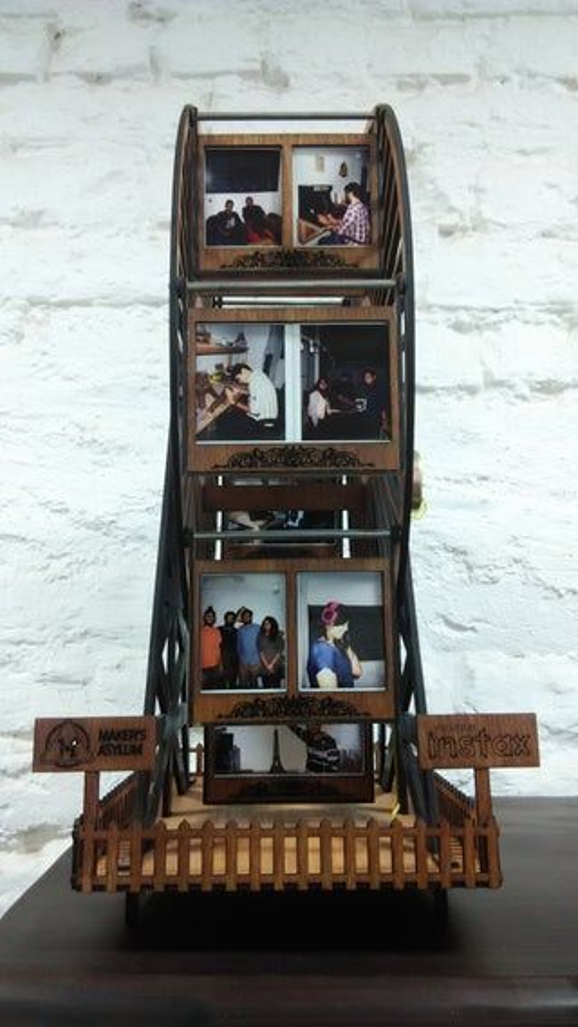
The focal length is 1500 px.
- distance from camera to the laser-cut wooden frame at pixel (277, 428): 803 millimetres.
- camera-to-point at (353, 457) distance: 797 millimetres.
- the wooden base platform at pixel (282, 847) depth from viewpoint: 705 millimetres.
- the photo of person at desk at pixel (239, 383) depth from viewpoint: 808 millimetres.
